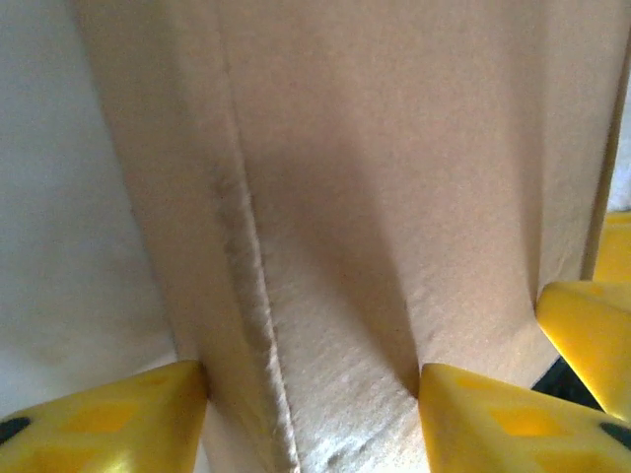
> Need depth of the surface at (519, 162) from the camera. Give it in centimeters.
Close to 11.2 cm.
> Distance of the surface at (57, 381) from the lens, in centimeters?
It's about 9.0 cm away.
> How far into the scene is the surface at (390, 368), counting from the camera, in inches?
Somewhere near 3.8 in.
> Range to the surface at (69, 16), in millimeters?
Estimated at 75 mm.
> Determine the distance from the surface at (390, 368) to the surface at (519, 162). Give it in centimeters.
Around 7.0 cm.
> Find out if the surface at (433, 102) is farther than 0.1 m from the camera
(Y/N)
N
